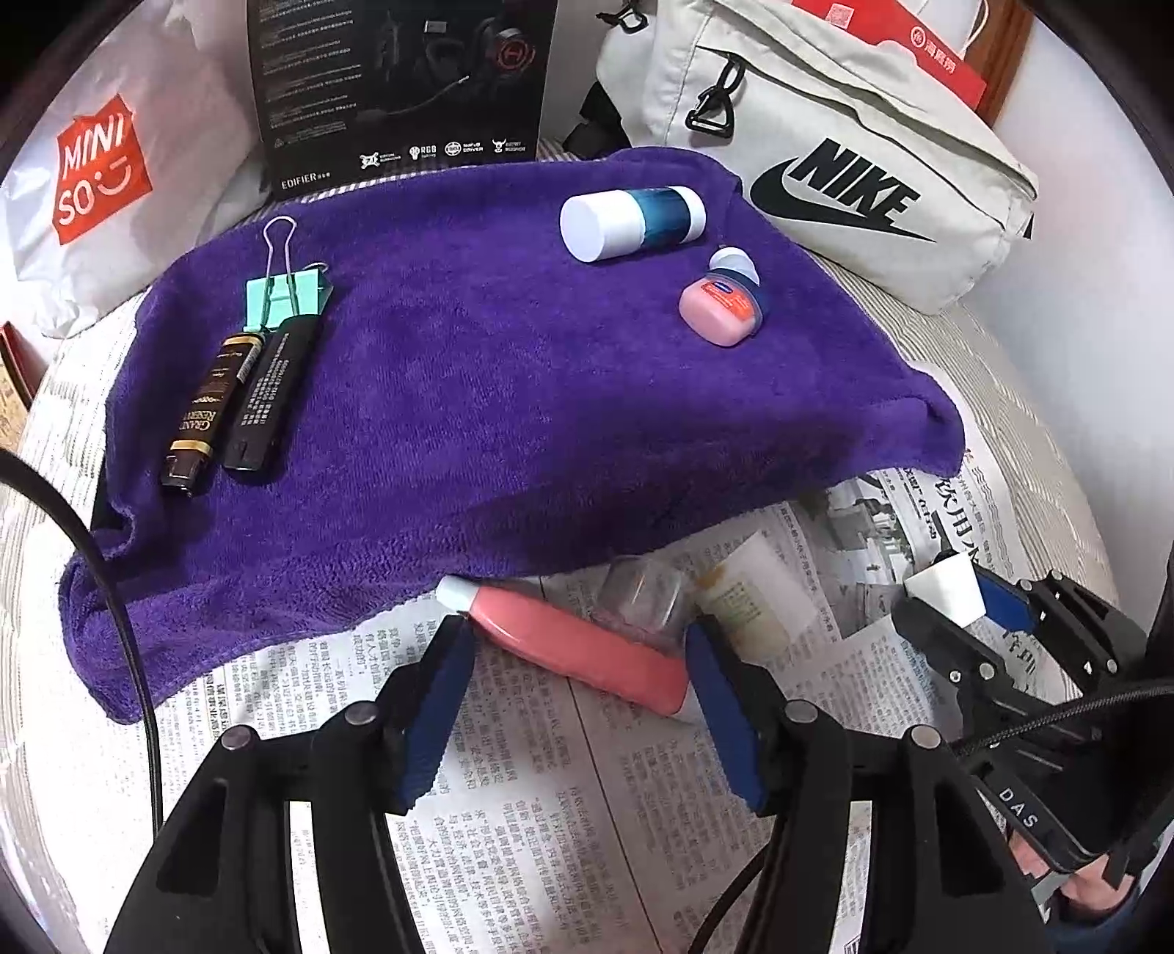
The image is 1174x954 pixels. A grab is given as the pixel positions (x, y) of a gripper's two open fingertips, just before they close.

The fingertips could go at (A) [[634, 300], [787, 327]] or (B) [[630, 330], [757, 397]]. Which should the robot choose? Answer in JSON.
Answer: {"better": "A", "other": "misses"}

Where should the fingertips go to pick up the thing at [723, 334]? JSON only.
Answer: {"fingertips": [[663, 286], [774, 345]]}

